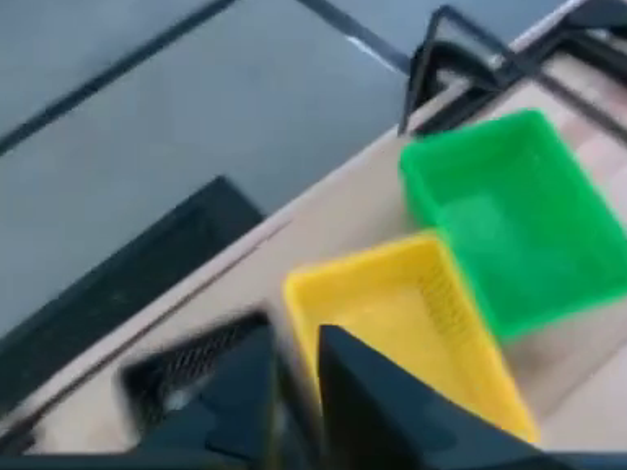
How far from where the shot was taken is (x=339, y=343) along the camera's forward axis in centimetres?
9.7

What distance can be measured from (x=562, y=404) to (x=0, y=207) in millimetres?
1707

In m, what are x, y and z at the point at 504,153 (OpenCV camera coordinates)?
(0.150, -0.065, 0.447)

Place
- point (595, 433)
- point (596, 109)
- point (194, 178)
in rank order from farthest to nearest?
point (194, 178) → point (596, 109) → point (595, 433)

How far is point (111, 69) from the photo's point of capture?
73.70 inches

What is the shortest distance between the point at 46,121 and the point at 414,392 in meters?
2.002

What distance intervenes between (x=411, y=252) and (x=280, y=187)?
120.3 cm

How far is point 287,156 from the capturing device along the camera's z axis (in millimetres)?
1622

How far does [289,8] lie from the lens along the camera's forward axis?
1.945 meters

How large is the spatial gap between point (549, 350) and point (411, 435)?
0.437 metres

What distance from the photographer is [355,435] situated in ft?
0.261

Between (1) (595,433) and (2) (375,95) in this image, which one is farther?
(2) (375,95)

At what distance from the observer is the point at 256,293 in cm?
44.1

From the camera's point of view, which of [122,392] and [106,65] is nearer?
[122,392]

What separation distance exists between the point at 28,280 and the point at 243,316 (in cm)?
136.4

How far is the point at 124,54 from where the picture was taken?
190.3cm

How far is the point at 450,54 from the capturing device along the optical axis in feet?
1.881

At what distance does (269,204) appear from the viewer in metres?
1.541

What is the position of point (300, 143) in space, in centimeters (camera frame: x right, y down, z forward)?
(-4.5, -27.9, 164.2)

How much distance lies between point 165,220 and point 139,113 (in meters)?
1.036

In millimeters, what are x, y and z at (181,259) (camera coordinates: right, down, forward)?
(-212, 39, 826)

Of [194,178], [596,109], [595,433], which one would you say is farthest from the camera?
[194,178]
